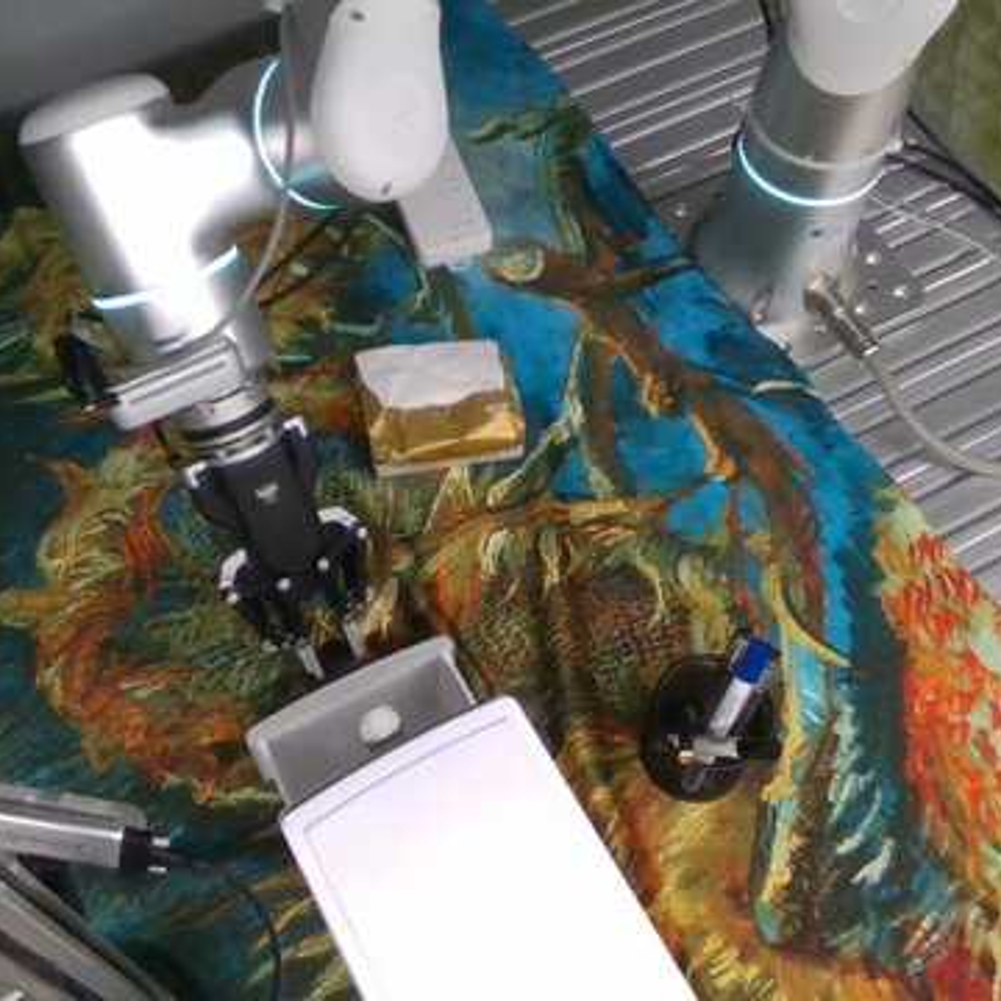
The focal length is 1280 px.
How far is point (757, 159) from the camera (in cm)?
107.6
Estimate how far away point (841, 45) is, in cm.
93.4
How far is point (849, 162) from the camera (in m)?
1.04
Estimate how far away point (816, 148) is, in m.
1.03
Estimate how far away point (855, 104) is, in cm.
98.0
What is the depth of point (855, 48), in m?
0.93
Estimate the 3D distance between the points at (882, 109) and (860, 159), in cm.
5.4
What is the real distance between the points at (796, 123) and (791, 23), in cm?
8.7
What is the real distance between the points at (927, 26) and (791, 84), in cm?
11.7
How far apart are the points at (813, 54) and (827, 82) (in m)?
0.03
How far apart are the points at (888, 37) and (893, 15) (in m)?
0.02
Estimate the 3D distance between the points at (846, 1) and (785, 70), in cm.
9.4
